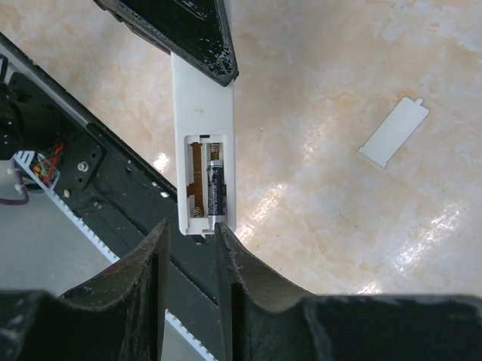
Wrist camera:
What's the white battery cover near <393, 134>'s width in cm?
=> 2.5 centimetres or so.
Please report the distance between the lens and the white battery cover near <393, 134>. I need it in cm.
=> It's 28.8 centimetres away.
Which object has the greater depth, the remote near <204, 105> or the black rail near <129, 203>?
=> Farther: the black rail
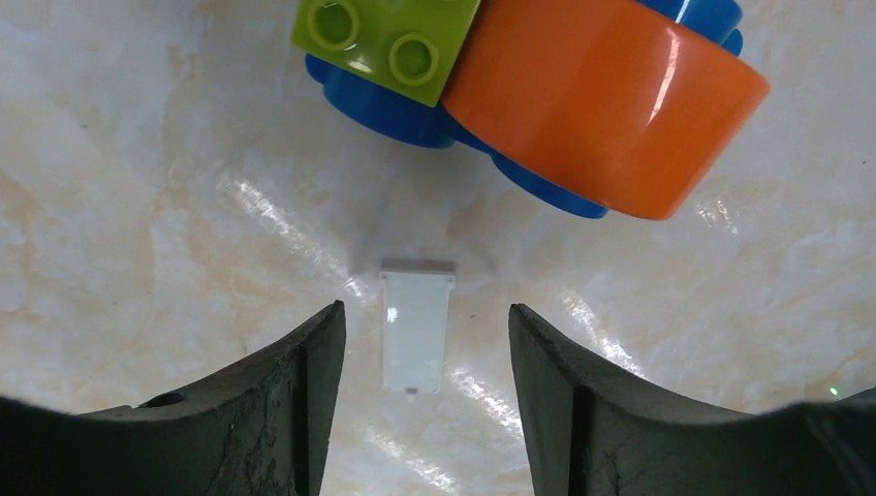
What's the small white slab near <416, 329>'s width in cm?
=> 2.4 centimetres or so.
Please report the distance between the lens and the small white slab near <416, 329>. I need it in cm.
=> It's 17.4 centimetres away.
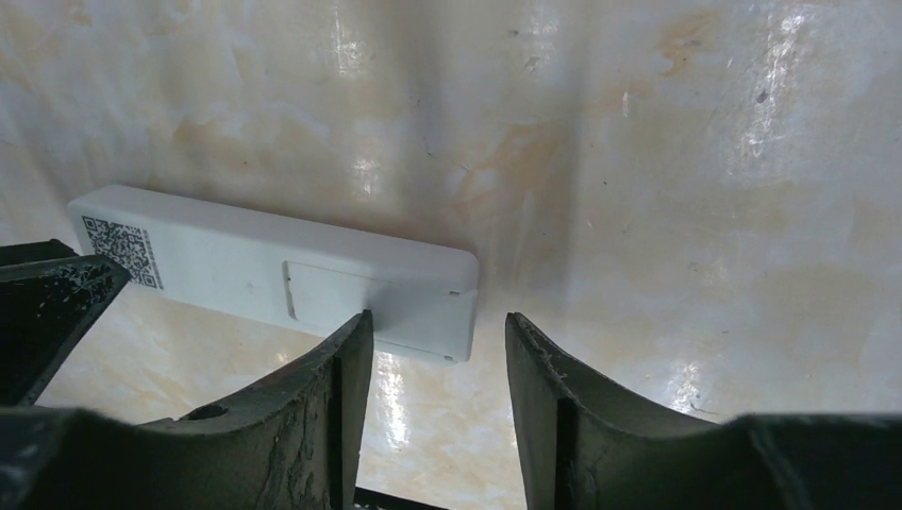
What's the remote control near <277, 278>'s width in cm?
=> 3.8 centimetres or so.
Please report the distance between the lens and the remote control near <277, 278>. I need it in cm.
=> It's 15.2 centimetres away.
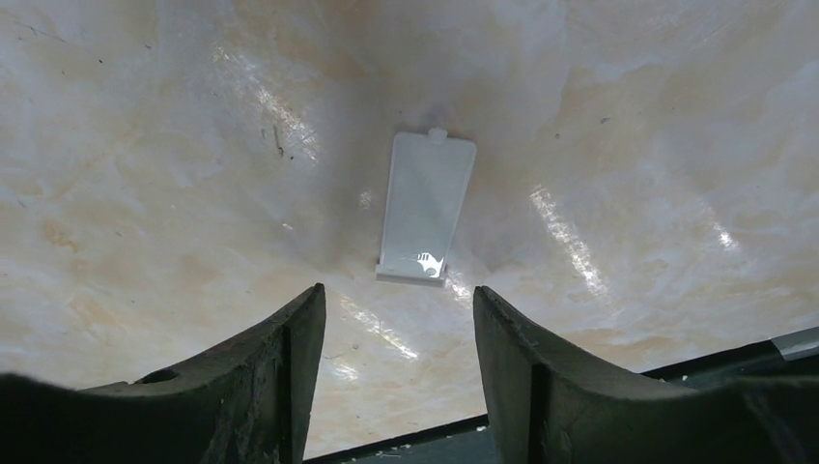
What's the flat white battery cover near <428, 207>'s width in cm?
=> 2.4 centimetres or so.
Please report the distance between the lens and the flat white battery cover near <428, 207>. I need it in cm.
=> It's 13.6 centimetres away.
